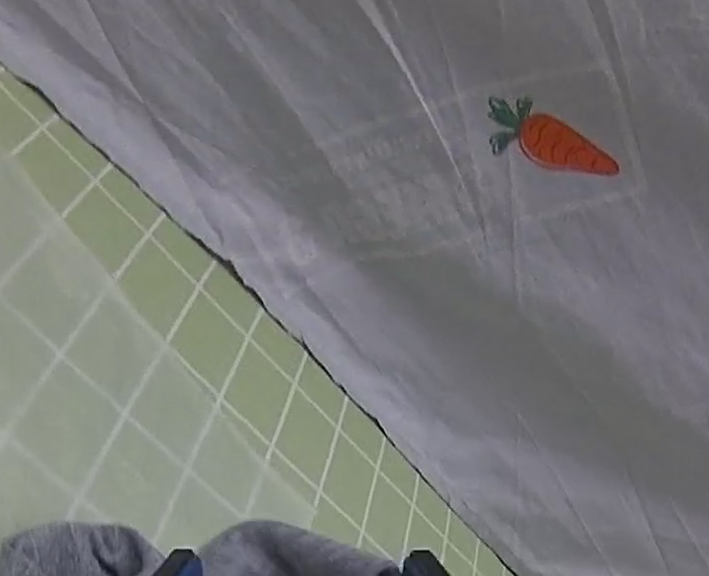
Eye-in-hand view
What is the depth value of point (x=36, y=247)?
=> The depth of point (x=36, y=247) is 302 mm.
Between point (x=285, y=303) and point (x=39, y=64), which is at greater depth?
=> As for point (x=285, y=303) and point (x=39, y=64), the farther away is point (x=285, y=303).
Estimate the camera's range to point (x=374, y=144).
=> In camera coordinates, point (x=374, y=144) has a depth of 389 mm.
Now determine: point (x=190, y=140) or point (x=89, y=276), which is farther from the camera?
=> Between point (x=190, y=140) and point (x=89, y=276), the one lying at greater depth is point (x=190, y=140).
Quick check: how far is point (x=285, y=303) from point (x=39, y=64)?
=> From point (x=285, y=303) to point (x=39, y=64) it is 195 mm.
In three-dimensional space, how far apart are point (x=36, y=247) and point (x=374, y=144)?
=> Measured point to point, point (x=36, y=247) and point (x=374, y=144) are 183 mm apart.
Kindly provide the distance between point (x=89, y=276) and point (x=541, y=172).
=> Taking depth into account, point (x=89, y=276) and point (x=541, y=172) are 237 mm apart.
